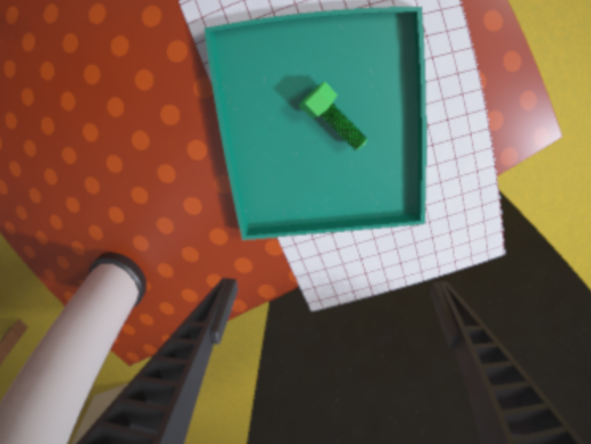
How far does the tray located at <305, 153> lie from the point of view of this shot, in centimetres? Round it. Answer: The camera is 40 cm from the tray located at <305, 153>.
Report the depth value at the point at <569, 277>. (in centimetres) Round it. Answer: Looks like 58 cm.
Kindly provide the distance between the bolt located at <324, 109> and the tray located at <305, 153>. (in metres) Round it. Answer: Roughly 0.07 m in a straight line.
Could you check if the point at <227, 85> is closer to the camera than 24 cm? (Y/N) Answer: N
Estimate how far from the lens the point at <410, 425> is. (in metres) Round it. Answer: It's about 0.58 m away.
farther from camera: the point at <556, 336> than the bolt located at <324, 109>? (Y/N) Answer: Y
